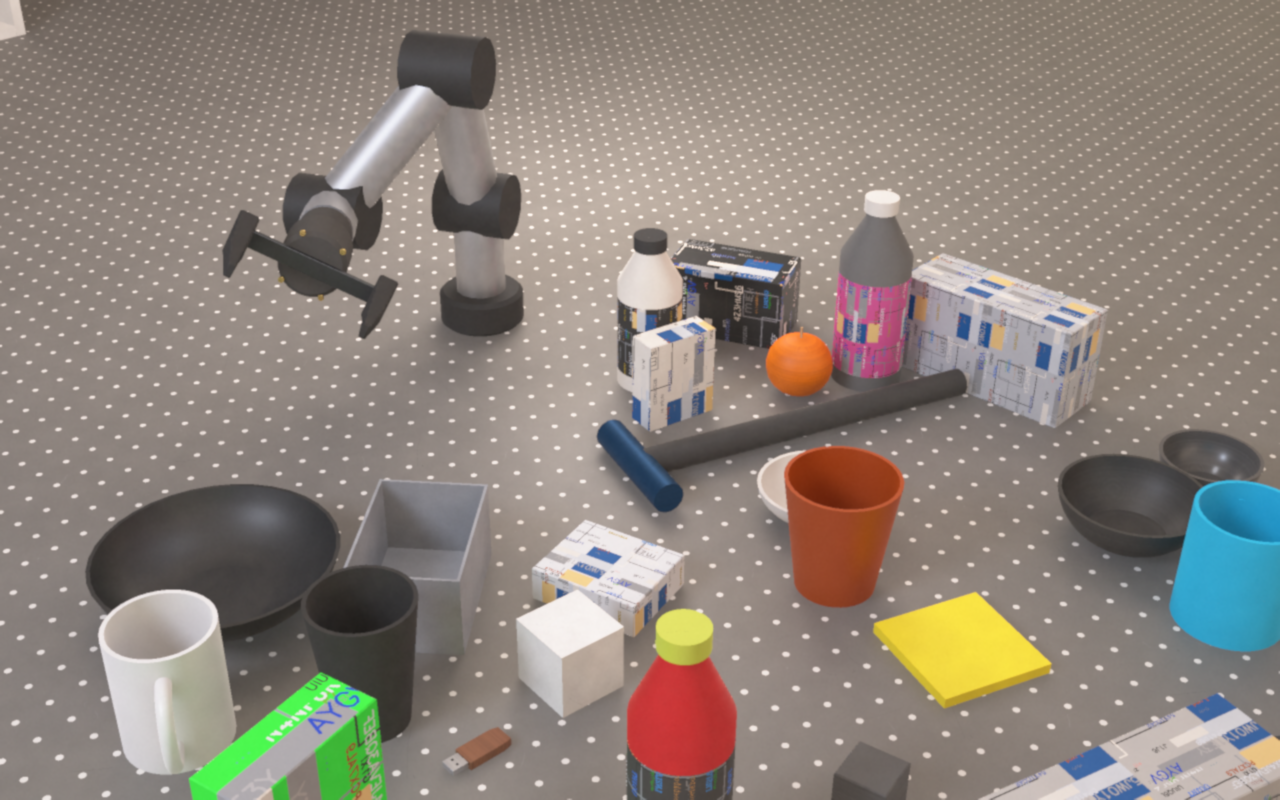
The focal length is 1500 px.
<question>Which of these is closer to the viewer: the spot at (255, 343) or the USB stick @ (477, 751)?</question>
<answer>I'd say the USB stick @ (477, 751).</answer>
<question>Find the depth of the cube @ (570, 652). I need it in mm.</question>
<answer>Depth: 981mm.</answer>
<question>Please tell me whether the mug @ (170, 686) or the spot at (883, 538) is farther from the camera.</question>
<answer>That's the spot at (883, 538).</answer>
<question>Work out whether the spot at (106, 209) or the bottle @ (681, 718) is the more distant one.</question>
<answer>That would be the spot at (106, 209).</answer>
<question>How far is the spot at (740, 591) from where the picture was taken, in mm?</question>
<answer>Roughly 1122mm from the viewpoint.</answer>
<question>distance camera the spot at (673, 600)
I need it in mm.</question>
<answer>1112mm or so.</answer>
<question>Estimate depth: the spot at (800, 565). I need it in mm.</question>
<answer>That's 1102mm.</answer>
